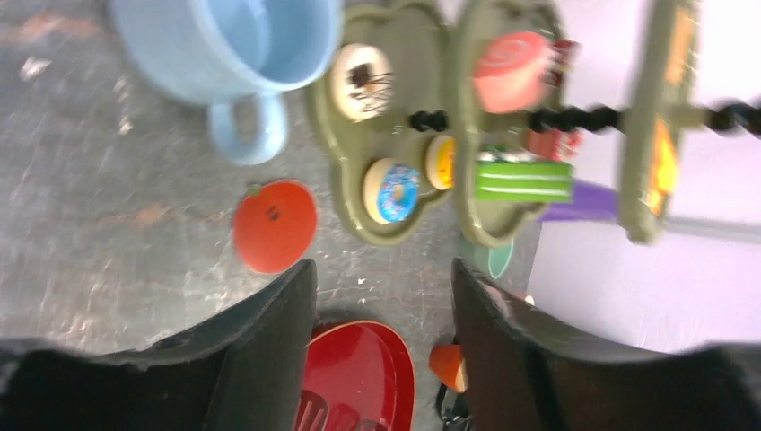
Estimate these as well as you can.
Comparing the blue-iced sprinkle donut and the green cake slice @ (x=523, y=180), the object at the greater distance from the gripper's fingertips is the blue-iced sprinkle donut.
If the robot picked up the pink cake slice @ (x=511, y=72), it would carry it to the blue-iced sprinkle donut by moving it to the left in the frame.
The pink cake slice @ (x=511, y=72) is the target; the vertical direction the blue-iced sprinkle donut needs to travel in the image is up.
